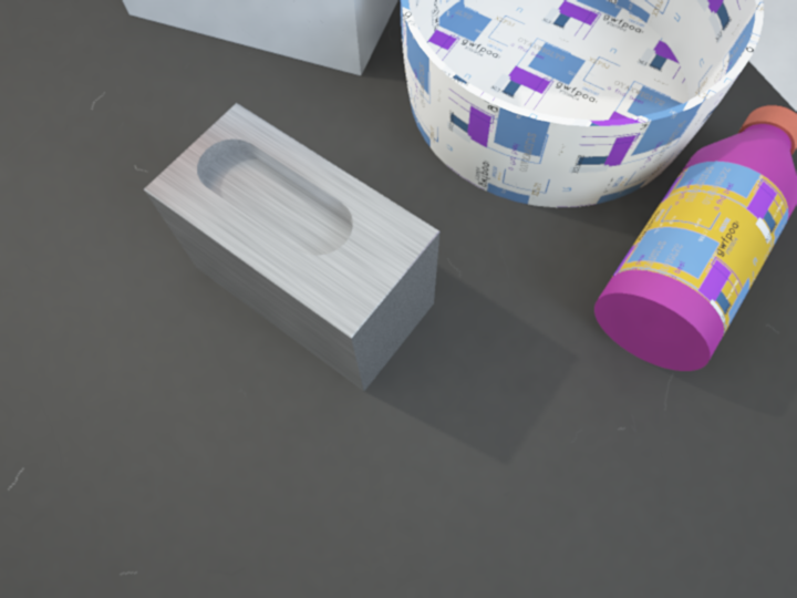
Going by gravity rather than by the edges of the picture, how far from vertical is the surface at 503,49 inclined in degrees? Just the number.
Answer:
90
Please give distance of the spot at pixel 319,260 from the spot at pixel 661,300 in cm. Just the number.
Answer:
15
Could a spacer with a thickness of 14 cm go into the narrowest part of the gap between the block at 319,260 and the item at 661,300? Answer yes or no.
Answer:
No.
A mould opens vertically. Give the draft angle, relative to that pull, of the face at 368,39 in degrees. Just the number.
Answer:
0
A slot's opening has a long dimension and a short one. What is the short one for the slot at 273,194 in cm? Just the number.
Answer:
3
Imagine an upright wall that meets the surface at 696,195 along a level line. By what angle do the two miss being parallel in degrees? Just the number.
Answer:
54
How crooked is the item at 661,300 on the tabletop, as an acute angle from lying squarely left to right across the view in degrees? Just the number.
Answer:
54
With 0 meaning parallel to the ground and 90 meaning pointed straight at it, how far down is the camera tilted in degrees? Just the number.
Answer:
66
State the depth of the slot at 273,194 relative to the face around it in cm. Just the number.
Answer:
1
